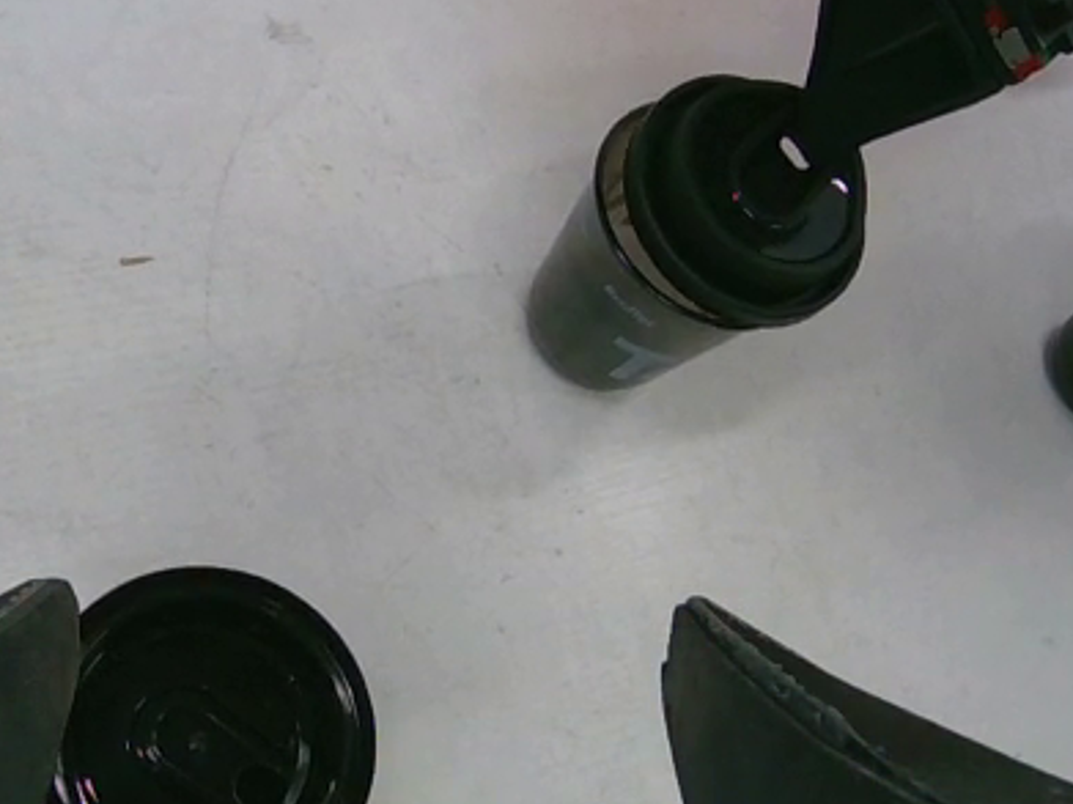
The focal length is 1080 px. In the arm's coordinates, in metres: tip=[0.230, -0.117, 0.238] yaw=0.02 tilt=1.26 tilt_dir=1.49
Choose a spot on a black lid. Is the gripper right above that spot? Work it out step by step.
Black lid: pixel (209, 791)
Spot straight below the gripper: (221, 744)
Error right in the image: about -0.002 m
Error up in the image: about -0.012 m
Image right, in the arm's axes = (cos(yaw), sin(yaw)) = (cos(0.02), sin(0.02)) = (1.000, 0.020)
Image up, in the arm's axes = (-sin(yaw), cos(yaw)) = (-0.020, 1.000)
Move = error right * image right + error up * image up = -0.002 * (1.000, 0.020) + (-0.012) * (-0.020, 1.000) = (-0.002, -0.012) m
Goal = tip + move = (0.230, -0.117) + (-0.002, -0.012) = (0.228, -0.129) m
Length of the move = sqrt((-0.002)^2 + (-0.012)^2) = 0.012 m
Lined up (within 0.02 m)? 0.012 < 0.02, so yes
